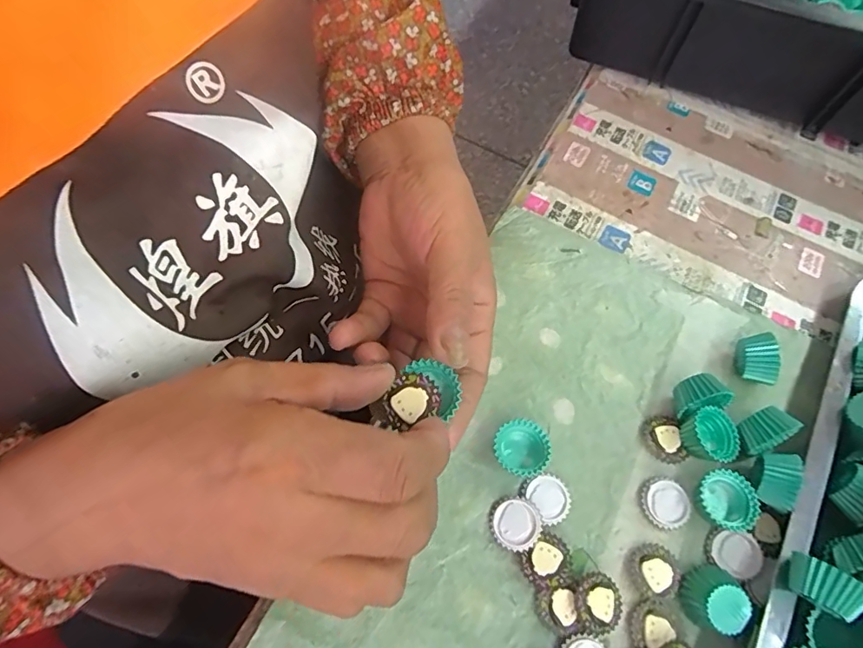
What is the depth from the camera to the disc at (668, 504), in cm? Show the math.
Opposite edges: (638, 504), (691, 504)
Physical size parallel to the image plane ≈ 3.1 cm
Apparent size = 691 − 638 = 53 px
Focal length ≈ 500 px
Distance = focal length × physical size ÷ apparent size = 500 × 3.1 ÷ 53 = 29.2 cm
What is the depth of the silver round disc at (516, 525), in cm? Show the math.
Opposite edges: (516, 497), (516, 552)
Physical size parallel to the image plane ≈ 3.1 cm
Apparent size = 552 − 497 = 55 px
Distance = focal length × physical size ÷ apparent size = 500 × 3.1 ÷ 55 = 28.2 cm
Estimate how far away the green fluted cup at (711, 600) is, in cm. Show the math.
Opposite edges: (681, 579), (749, 621)
Physical size parallel to the image plane ≈ 4.2 cm
Apparent size = √((749 − 681)² + (621 − 579)²) = 80 px
Distance = focal length × physical size ÷ apparent size = 500 × 4.2 ÷ 80 = 26.2 cm
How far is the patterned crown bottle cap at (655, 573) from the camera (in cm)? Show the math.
Opposite edges: (626, 569), (677, 569)
Physical size parallel to the image plane ≈ 2.8 cm
Apparent size = 677 − 626 = 51 px
Distance = focal length × physical size ÷ apparent size = 500 × 2.8 ÷ 51 = 27.5 cm
